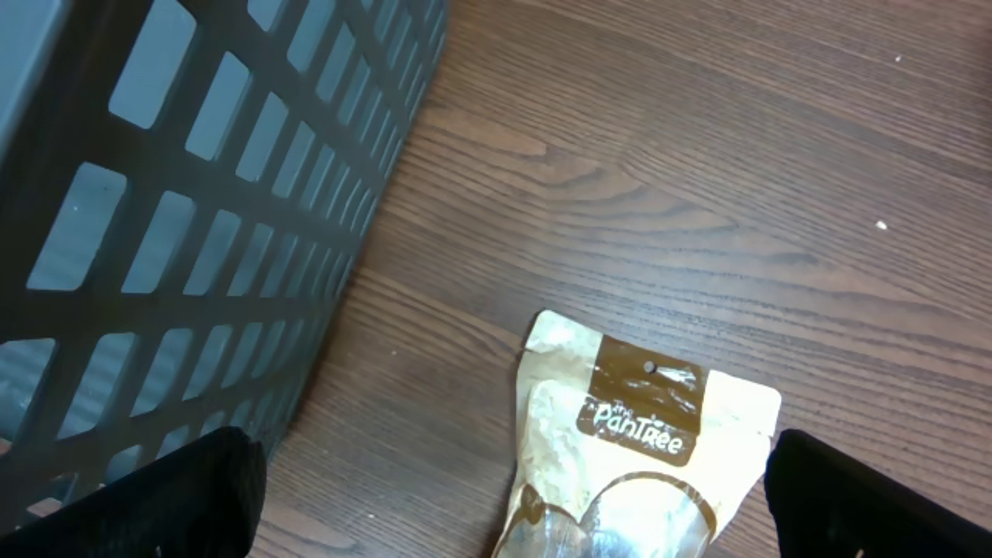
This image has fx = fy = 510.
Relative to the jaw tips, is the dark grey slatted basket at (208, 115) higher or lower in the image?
In the image, the dark grey slatted basket at (208, 115) appears higher than the jaw tips.
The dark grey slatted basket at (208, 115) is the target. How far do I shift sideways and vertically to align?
Slide 0.071 metres left and 0.055 metres up.
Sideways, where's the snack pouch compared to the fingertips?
Roughly 0.088 metres right.
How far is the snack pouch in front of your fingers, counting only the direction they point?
I'd say 0.160 metres.
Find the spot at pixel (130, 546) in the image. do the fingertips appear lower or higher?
In the image, the fingertips appear higher than the spot at pixel (130, 546).
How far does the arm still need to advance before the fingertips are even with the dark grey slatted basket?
Still 0.058 metres.
